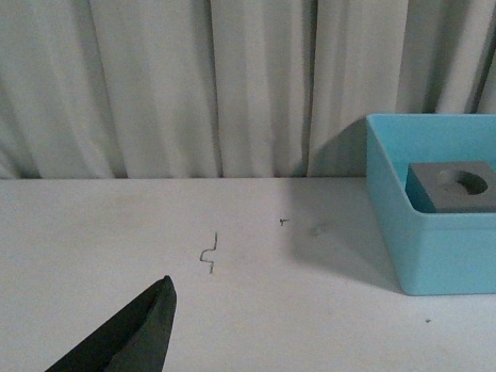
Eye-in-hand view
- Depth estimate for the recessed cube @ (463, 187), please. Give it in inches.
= 18
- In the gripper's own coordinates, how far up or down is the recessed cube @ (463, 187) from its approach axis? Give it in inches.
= down: 6
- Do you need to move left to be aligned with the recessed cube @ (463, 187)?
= no
